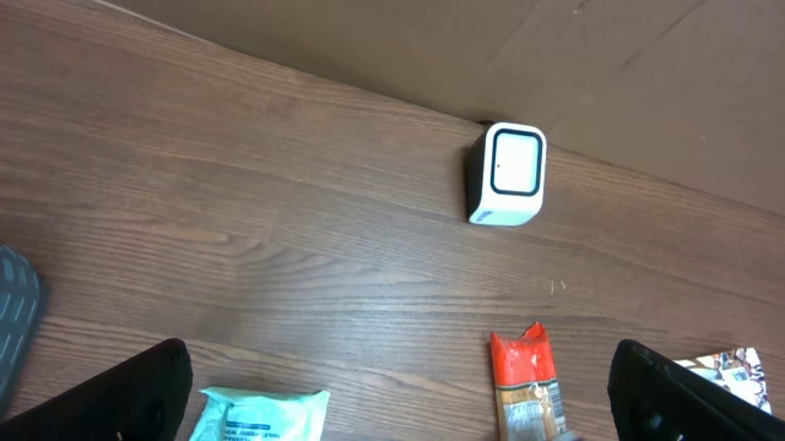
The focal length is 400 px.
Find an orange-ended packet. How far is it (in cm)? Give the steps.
Position in the image: (532, 420)
Edges: (495, 389), (556, 378)
Size in the image = sqrt((556 - 495)^2 + (389 - 378)^2) = 62 px
Real size ≈ 8.3 cm
Distance = focal length * real size / size in the image = 400 * 8.3 / 62 = 53.5 cm
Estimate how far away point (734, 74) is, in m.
0.449
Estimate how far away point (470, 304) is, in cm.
52.8
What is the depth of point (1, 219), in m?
0.423
